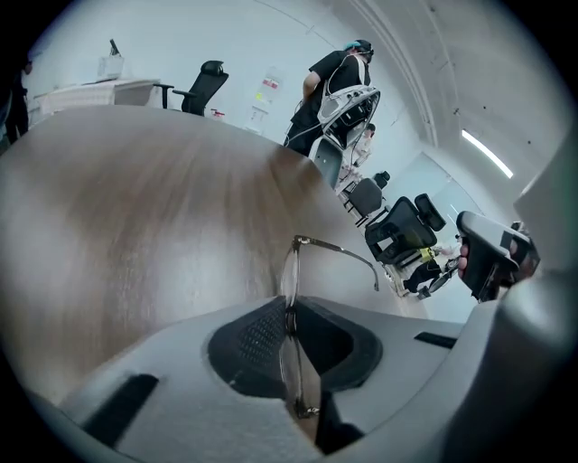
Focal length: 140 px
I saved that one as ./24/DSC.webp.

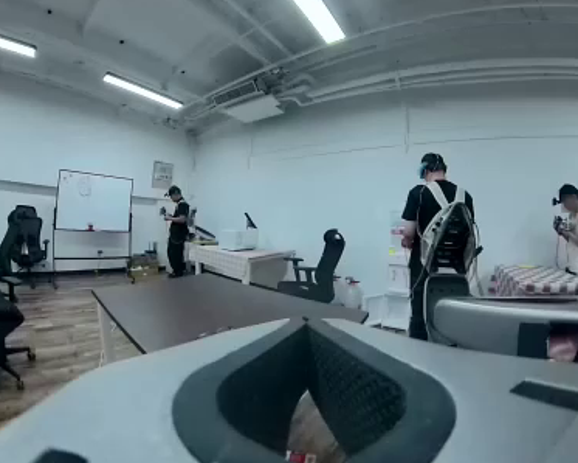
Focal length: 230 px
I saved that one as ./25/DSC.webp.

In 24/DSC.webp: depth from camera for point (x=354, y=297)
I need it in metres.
Around 0.220 metres.
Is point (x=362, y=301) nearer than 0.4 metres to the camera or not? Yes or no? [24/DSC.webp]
yes
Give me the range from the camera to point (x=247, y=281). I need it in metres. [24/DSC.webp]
That's 0.148 metres.
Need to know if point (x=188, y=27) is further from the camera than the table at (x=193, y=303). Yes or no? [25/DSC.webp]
yes
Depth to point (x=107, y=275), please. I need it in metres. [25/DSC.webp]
It's about 3.573 metres away.
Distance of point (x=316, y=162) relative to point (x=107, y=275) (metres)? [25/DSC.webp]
Best guess: 3.986 metres.
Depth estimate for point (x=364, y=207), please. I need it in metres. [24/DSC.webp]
I'd say 1.643 metres.
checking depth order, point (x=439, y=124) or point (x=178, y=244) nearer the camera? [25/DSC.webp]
The closer one is point (x=439, y=124).
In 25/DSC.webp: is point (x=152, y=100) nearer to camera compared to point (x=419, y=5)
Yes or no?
no
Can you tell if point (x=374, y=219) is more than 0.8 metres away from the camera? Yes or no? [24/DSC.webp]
yes
